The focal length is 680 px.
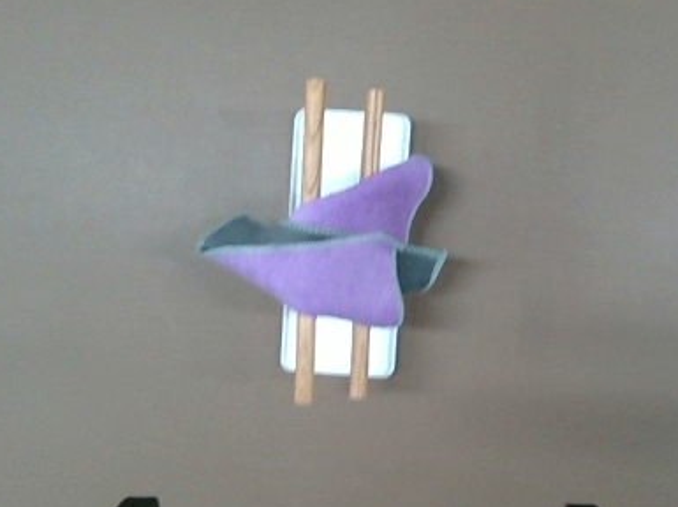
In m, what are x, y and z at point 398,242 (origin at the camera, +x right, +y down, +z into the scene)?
(0.050, -0.009, 0.563)

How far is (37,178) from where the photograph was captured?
2.202ft

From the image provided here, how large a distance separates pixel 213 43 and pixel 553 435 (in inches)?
18.97

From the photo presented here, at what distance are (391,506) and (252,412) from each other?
0.519 feet

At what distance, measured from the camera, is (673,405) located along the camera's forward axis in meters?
0.600

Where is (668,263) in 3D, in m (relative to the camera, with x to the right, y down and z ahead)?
(0.303, 0.009, 0.600)

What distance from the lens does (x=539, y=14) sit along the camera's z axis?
24.20 inches

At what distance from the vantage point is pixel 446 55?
62.5 cm

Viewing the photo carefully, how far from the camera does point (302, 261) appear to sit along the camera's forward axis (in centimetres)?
49.8

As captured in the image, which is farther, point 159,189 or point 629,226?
point 159,189

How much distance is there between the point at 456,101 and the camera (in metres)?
0.624

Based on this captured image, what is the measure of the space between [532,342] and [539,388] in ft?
0.143

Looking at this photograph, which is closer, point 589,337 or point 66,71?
point 589,337

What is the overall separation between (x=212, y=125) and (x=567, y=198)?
1.099 ft

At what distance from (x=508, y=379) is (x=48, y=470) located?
1.466ft

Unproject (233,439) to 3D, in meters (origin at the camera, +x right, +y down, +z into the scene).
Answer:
(-0.099, 0.176, 0.651)

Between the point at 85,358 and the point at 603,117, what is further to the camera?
the point at 85,358

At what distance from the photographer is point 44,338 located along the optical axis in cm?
67.1

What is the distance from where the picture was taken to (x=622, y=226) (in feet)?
1.987

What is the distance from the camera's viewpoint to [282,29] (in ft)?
2.110

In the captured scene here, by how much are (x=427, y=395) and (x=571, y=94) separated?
30.7cm
